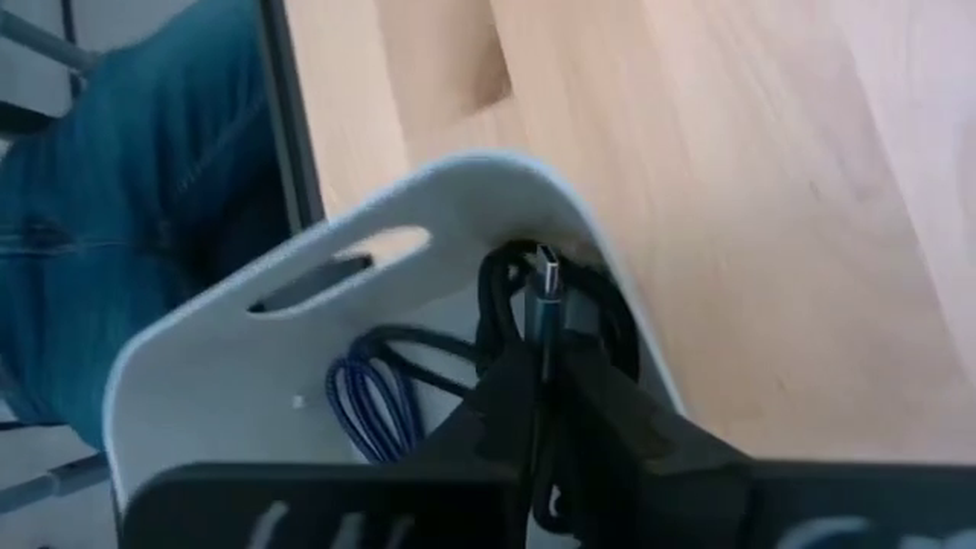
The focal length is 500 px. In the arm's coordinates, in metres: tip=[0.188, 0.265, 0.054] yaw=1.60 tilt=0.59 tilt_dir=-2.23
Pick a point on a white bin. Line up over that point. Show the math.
White bin: at (456, 174)
Going straight down, the gripper lands at: (601, 337)
Offset right in the image ≈ -0.009 m
Offset up in the image ≈ 0.039 m
Image right, in the arm's axes = (cos(yaw), sin(yaw)) = (cos(1.60), sin(1.60)) = (-0.029, 1.000)
Image up, in the arm's axes = (-sin(yaw), cos(yaw)) = (-1.000, -0.029)
Move = offset right · image right + offset up · image up = -0.009 · (-0.029, 1.000) + 0.039 · (-1.000, -0.029) = (-0.039, -0.010) m
Target = tip + move = (0.188, 0.265) + (-0.039, -0.010) = (0.149, 0.255) m
Length of the move = √((-0.039)² + (-0.010)²) = 0.040 m
Lined up before the move (within 0.02 m)? 0.040 ≥ 0.02, so no
